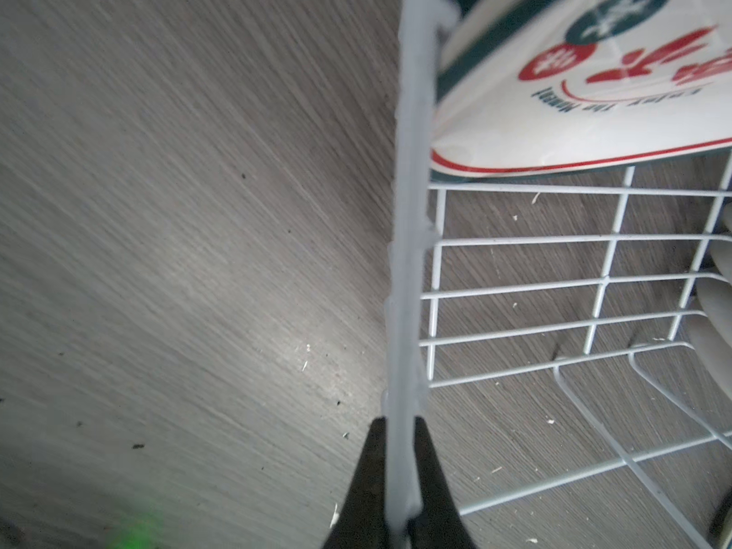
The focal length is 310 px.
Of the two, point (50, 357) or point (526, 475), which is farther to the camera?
point (526, 475)

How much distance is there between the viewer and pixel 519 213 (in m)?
0.172

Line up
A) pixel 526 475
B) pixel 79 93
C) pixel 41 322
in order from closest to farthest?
pixel 79 93 < pixel 41 322 < pixel 526 475

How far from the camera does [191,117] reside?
0.134 m

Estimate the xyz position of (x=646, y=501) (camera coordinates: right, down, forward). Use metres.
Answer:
(0.300, 0.228, 0.309)

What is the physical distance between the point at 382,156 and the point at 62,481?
225mm

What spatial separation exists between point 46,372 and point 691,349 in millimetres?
435

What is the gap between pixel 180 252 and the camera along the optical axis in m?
0.149

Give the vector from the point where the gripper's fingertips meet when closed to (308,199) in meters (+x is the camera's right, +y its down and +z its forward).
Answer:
(-0.036, -0.082, 0.055)

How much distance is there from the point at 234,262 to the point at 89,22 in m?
0.097

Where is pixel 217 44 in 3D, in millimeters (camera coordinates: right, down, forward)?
(-59, -88, 128)

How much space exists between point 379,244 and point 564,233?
11.7 cm

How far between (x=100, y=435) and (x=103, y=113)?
5.71 inches

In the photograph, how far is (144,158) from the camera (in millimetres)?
136

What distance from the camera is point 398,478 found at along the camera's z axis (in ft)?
0.233

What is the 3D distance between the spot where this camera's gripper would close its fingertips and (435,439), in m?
0.142

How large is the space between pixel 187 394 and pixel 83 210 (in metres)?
0.093

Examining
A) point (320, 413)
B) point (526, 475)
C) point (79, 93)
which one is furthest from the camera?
point (526, 475)

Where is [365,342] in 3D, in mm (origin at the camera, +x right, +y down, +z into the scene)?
(1, 37, 182)

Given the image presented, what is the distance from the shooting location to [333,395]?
0.189m

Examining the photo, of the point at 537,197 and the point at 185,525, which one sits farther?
the point at 185,525

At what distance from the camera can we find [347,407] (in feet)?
0.636

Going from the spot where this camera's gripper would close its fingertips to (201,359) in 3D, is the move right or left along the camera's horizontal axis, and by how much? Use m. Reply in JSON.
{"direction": "left", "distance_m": 0.092}

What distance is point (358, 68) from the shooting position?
138mm

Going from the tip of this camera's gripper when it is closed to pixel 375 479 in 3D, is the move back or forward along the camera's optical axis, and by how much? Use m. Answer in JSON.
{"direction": "back", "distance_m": 0.024}

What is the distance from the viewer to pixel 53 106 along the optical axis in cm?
12.6

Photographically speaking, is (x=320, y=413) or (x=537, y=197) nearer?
(x=537, y=197)
